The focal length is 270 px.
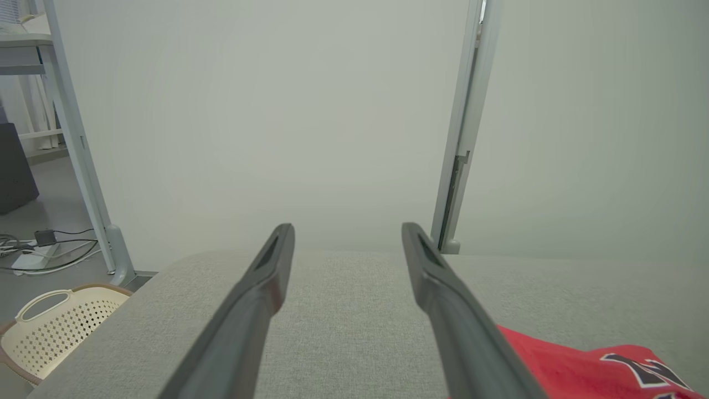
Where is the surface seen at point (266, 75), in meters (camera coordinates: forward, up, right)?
(0.658, 0.334, -0.221)

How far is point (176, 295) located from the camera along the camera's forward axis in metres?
0.370

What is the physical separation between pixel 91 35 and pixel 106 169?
344mm

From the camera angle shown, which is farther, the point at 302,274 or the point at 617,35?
the point at 617,35

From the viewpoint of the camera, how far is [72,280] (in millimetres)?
886

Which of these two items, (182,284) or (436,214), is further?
(436,214)

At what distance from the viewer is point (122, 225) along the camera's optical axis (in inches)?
32.21

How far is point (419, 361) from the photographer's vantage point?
0.275 meters

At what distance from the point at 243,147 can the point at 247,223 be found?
0.226m

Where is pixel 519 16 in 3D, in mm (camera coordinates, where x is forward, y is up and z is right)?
(598, 446, 375)

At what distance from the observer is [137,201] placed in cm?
78.6

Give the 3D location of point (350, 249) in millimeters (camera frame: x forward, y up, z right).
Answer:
(842, -119, -17)

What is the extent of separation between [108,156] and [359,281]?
32.32 inches

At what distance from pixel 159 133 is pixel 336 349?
752 millimetres

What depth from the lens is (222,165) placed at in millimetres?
745

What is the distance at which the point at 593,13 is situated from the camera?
23.04 inches

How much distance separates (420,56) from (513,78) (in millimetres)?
235

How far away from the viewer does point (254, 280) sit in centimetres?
7.7

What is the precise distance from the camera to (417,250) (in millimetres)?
90

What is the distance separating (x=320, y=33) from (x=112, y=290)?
874 millimetres

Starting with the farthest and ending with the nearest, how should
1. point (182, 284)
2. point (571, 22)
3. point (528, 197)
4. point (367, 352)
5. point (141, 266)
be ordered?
point (141, 266) > point (528, 197) > point (571, 22) > point (182, 284) > point (367, 352)

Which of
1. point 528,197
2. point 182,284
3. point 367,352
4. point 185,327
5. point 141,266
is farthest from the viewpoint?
point 141,266

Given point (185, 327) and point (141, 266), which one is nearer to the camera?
point (185, 327)
